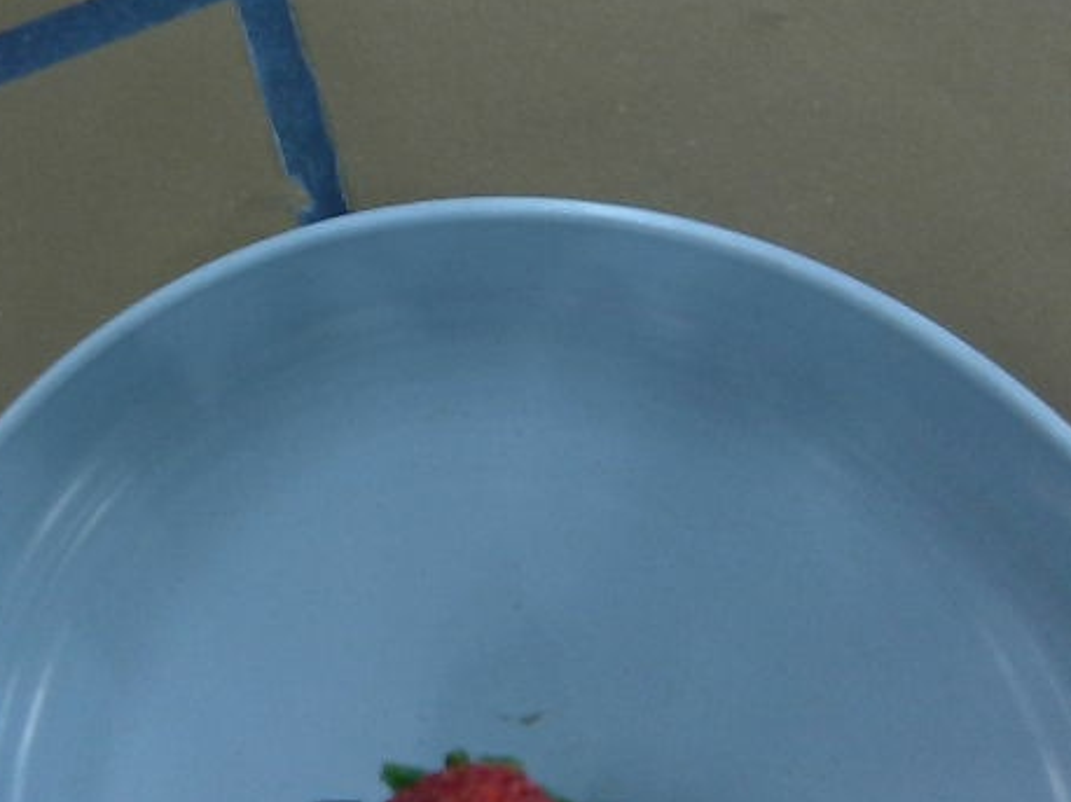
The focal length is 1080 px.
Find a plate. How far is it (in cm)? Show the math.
Pixel: (613, 496)
Edge pixels: (467, 202), (467, 747)
Apparent span = 747 - 202 = 545 px
True span: about 8.3 cm
Distance from the camera = focal length * true span / apparent span = 1080 * 8.3 / 545 = 16.4 cm
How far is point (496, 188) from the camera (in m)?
0.179
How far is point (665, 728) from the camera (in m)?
0.158
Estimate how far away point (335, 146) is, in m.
0.185
